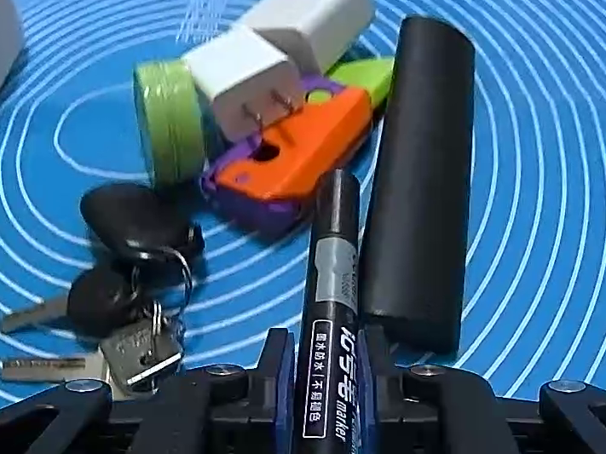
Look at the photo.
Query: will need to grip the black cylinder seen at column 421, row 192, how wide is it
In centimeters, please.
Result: 3.5 cm
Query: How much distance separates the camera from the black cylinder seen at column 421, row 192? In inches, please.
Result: 8.3 in
